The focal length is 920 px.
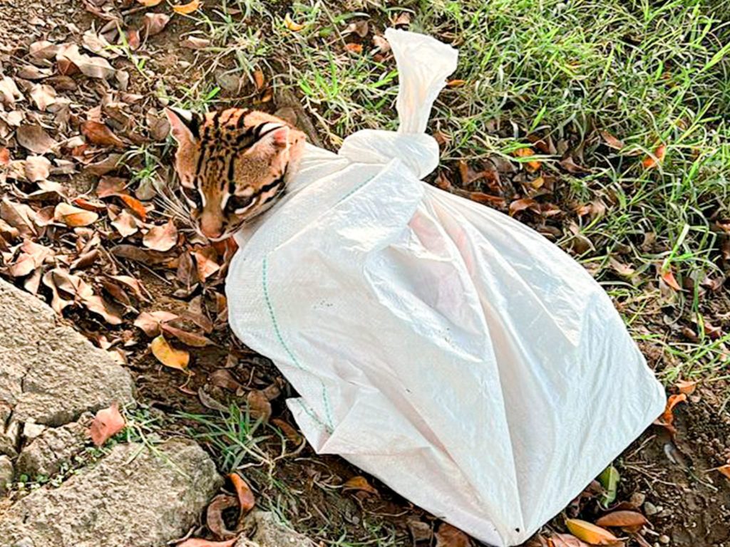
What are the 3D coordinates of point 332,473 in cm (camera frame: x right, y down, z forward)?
(-9, 56, 257)

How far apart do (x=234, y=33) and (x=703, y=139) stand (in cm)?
193

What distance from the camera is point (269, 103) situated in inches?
135

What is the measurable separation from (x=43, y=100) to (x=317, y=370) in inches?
57.6

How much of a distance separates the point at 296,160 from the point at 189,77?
1.02 meters

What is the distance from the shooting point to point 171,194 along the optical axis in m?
3.09

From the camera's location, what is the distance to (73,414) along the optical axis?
7.72ft

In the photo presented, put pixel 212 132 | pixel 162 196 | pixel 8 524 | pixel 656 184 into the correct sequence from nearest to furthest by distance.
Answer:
pixel 8 524
pixel 212 132
pixel 162 196
pixel 656 184

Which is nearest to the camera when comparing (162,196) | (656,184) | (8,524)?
(8,524)

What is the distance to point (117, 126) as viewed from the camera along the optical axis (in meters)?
3.21

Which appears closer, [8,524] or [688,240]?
[8,524]

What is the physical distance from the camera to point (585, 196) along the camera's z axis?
139 inches

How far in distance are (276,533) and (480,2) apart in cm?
248

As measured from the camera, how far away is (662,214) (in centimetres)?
356

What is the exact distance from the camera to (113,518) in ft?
7.20

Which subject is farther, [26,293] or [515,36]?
[515,36]

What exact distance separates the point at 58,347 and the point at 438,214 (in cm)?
111

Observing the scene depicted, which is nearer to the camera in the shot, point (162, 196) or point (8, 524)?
point (8, 524)

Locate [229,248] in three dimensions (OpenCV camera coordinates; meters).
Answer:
(-0.43, -0.08, 2.95)

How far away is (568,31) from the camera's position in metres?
3.94

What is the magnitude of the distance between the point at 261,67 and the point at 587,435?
1825 mm

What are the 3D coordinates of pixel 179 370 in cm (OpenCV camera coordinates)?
(-53, 28, 263)

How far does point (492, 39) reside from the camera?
3791 mm
